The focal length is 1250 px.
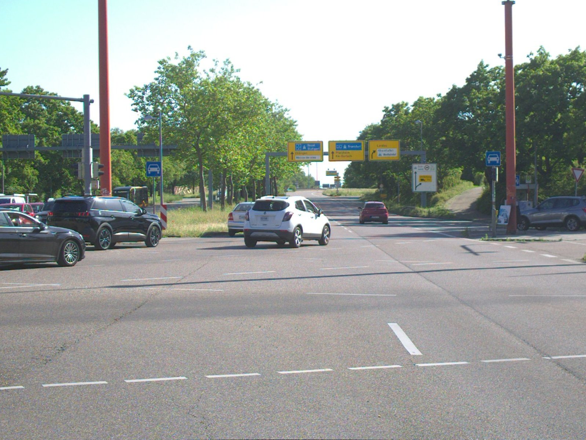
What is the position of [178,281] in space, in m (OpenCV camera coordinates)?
(-2.12, 1.13, 23.18)

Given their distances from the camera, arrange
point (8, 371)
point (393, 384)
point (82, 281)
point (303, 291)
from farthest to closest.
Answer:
point (82, 281), point (303, 291), point (8, 371), point (393, 384)

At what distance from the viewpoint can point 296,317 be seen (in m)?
16.4

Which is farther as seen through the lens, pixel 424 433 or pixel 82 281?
pixel 82 281

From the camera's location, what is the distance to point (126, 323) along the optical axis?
609 inches

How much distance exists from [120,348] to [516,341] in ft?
14.2

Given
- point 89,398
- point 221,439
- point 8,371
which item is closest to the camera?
point 221,439

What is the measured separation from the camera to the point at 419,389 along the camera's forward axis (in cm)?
1056

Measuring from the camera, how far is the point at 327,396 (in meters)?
10.1

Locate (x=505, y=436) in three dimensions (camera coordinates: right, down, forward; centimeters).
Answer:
(143, 144, 845)

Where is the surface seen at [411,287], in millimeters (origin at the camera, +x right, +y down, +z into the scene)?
(2035, 1159, 21632)

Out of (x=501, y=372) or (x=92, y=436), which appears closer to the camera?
(x=92, y=436)

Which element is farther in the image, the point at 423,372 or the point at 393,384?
the point at 423,372

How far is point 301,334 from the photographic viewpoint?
14392 mm

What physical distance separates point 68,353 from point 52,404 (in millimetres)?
3020

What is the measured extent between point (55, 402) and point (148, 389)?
0.90 meters

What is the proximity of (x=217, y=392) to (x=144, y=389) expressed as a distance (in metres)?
0.62

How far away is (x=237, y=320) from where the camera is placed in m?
15.9

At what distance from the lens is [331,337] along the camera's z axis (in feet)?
46.4

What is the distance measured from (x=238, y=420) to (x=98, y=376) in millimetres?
2418

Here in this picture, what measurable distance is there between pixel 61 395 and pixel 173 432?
5.94 ft

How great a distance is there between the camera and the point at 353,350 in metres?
12.9

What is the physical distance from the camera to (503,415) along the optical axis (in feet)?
30.4
